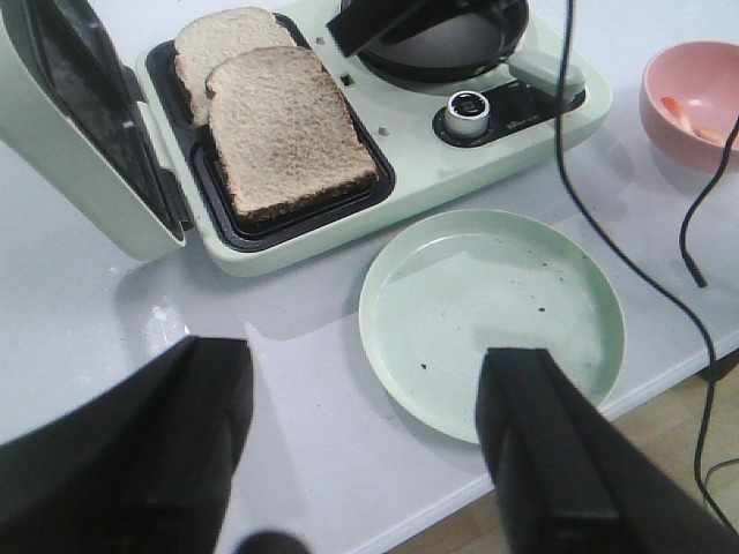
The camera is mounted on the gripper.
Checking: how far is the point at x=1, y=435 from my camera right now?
~38.6 centimeters
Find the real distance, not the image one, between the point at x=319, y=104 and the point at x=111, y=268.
~21.0 centimeters
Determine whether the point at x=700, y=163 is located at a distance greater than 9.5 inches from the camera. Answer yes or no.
yes
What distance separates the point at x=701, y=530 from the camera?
~6.9 centimeters
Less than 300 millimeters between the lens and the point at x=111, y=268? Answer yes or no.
no
